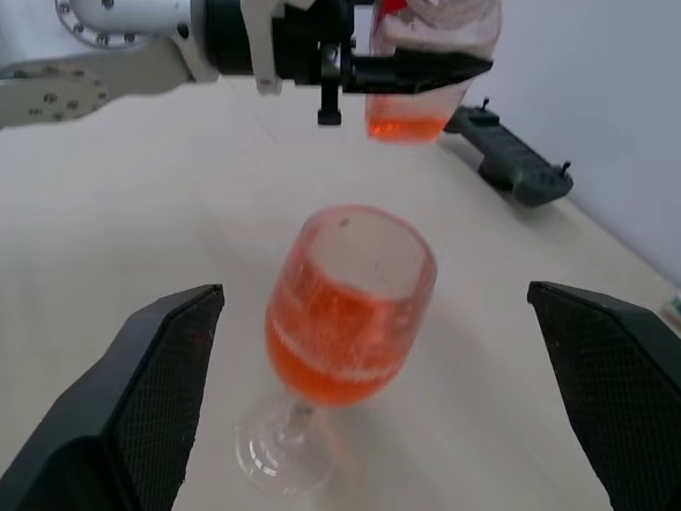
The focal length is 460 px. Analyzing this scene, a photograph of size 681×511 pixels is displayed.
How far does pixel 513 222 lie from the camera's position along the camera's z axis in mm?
580

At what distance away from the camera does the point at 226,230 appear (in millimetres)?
415

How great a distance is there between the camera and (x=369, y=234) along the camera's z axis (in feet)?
0.67

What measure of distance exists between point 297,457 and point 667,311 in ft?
1.56

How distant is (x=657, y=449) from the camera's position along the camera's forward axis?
0.07m

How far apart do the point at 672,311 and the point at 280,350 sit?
506 mm

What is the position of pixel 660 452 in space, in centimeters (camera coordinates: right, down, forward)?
(4.5, 2.8, 6.5)

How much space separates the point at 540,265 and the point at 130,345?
1.730 feet

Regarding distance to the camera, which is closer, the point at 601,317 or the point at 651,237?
the point at 601,317

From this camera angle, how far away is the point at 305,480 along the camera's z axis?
0.28 metres

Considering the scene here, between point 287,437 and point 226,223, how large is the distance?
209 millimetres

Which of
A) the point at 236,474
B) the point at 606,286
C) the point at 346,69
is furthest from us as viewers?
the point at 606,286

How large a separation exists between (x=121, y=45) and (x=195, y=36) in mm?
34

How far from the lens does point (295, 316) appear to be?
0.18 metres

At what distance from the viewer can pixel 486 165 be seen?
63.9cm

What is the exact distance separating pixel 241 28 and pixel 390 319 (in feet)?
0.49

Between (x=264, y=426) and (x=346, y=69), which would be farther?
(x=264, y=426)

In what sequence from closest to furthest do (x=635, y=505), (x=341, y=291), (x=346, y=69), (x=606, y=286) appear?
(x=635, y=505)
(x=341, y=291)
(x=346, y=69)
(x=606, y=286)

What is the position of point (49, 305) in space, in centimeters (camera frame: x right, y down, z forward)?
(-20.3, 3.5, 31.2)

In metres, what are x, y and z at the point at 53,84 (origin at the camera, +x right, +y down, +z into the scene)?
(-0.137, -0.081, 0.213)

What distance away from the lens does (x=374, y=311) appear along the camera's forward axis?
0.17m

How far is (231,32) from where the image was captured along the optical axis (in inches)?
8.29

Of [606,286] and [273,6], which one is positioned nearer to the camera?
[273,6]
